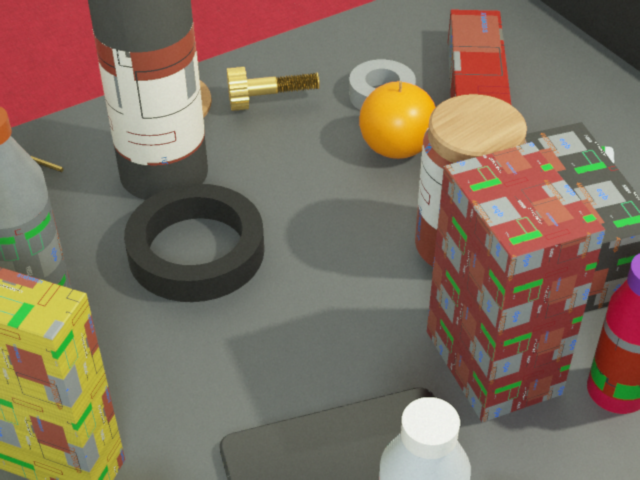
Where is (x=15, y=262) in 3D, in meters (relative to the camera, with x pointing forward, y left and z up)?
(0.743, 0.212, -0.016)

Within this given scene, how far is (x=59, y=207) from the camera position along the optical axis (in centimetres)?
89.0

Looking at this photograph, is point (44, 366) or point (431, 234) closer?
point (44, 366)

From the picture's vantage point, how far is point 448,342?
2.476ft

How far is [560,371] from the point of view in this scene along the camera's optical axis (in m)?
0.729

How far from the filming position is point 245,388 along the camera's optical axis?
0.757 metres

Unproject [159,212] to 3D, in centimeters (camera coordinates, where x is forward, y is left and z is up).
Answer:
(85.5, 12.8, 2.2)

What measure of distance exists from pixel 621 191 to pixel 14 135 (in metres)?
0.527

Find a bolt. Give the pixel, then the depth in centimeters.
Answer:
[264, 86], 96.8 centimeters

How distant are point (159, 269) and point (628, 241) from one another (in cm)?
34.4

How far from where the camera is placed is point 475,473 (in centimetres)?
70.7

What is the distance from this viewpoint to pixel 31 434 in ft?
2.162

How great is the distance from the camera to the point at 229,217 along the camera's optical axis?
86.6cm

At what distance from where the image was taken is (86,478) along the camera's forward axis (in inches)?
26.45

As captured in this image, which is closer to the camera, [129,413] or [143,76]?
[129,413]

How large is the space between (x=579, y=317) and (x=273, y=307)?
23.6 centimetres

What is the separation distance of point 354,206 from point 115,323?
8.74 inches

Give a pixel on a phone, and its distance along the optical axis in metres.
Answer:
[320, 442], 0.715 metres

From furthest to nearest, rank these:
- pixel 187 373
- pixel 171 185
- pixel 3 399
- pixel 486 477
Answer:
pixel 171 185 → pixel 187 373 → pixel 486 477 → pixel 3 399
